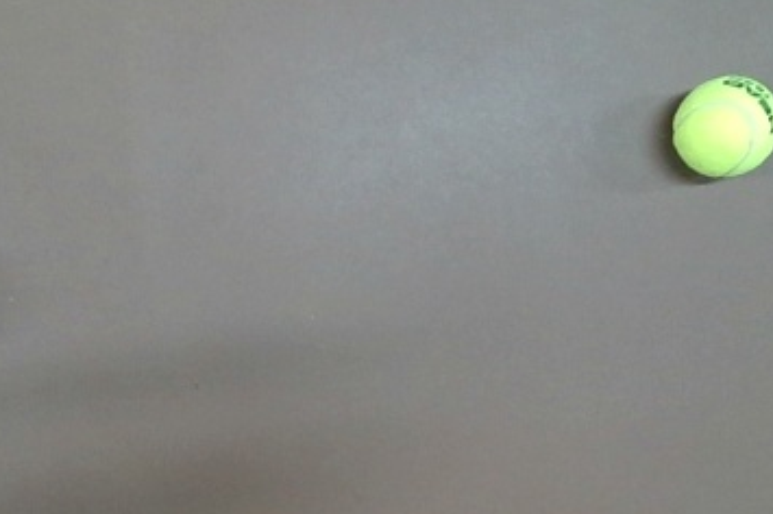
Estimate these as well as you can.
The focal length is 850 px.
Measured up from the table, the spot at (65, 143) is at 0.0 cm.
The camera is 62.2 cm above the table.
